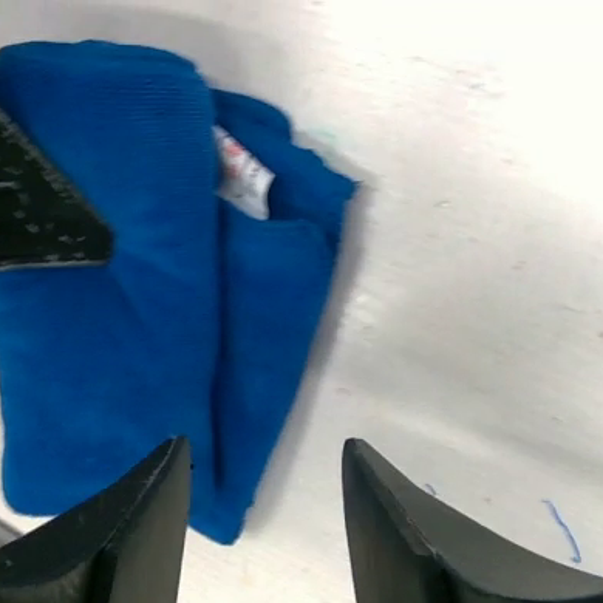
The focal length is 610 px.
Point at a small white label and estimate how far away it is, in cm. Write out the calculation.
Pixel: (245, 169)
Opposite edges: (222, 197), (255, 160)
Apparent size = sqrt((255 - 222)**2 + (197 - 160)**2) = 50 px
Real size ~ 1.5 cm
Distance from the camera = focal length * real size / apparent size = 610 * 1.5 / 50 = 18.3 cm
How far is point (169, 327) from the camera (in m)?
0.192
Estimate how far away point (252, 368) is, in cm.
21.2
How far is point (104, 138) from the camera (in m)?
0.167
